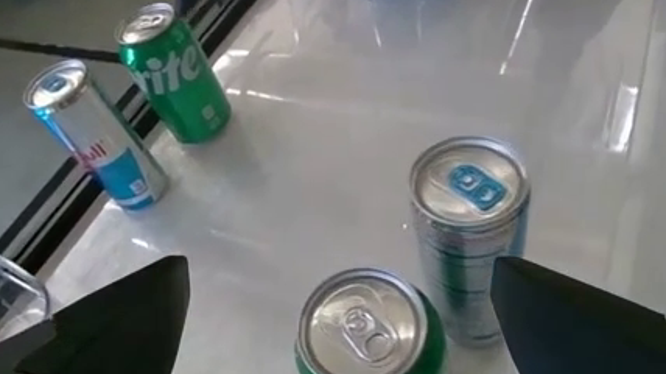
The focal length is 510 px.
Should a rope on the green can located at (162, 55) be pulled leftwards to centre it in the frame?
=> no
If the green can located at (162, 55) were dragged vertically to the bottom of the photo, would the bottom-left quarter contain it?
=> yes
